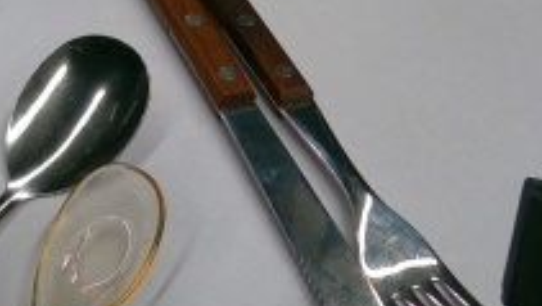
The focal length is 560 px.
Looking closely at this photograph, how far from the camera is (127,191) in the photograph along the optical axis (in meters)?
0.154

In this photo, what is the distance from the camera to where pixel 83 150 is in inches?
5.92

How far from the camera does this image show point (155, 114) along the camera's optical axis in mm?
174

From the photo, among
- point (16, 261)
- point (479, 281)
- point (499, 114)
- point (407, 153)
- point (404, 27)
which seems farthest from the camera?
point (404, 27)

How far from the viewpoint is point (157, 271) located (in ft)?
0.463

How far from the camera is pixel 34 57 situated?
0.178m

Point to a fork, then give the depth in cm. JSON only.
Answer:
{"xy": [360, 209], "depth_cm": 16.4}

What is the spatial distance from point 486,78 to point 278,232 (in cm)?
11.0

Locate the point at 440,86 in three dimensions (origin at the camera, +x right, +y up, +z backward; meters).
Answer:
(0.059, 0.024, -0.211)

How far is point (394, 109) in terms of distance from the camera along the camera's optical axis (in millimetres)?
198

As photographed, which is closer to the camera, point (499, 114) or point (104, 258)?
point (104, 258)

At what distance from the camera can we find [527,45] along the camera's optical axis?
23.8 cm

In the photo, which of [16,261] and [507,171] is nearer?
[16,261]

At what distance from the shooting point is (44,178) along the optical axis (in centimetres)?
14.7

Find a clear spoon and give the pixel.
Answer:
(88, 258)

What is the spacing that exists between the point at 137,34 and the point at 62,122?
2.23 inches

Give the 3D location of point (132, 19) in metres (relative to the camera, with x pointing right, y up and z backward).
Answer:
(-0.051, 0.049, -0.200)

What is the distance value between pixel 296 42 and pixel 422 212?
0.256 feet

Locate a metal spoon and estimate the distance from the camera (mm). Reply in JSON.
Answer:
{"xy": [70, 114], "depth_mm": 152}

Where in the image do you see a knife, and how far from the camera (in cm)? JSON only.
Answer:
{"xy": [258, 147], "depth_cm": 16.7}

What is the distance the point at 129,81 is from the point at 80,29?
50 millimetres
